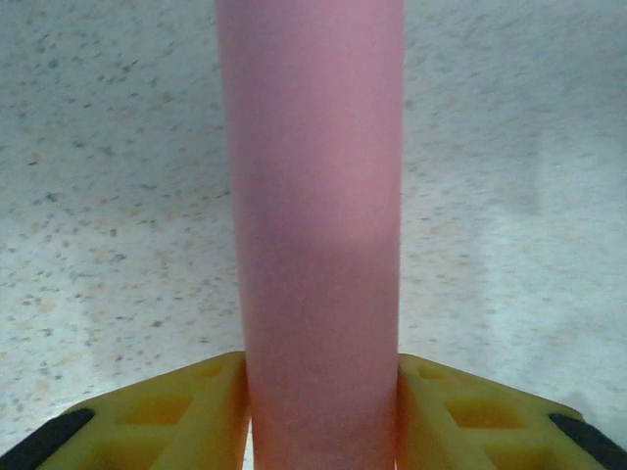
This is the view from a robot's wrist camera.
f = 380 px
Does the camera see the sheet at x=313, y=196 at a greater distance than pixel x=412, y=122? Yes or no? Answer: no
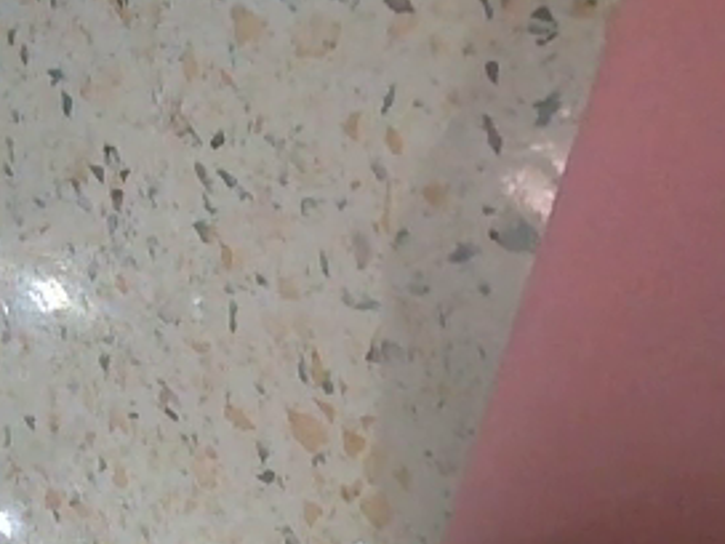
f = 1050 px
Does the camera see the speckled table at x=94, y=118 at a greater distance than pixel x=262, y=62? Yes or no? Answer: yes
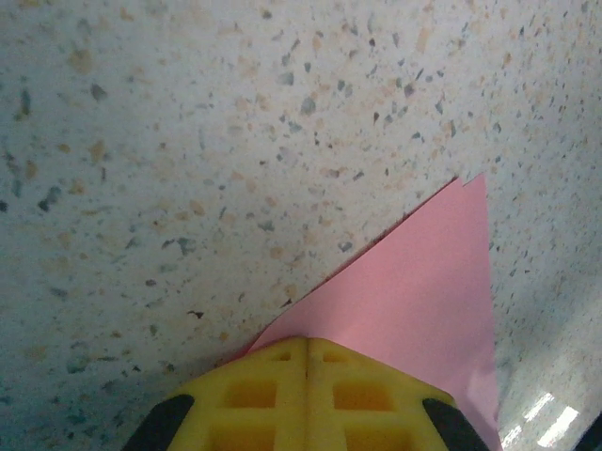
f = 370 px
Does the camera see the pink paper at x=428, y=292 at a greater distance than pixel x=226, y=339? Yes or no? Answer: yes
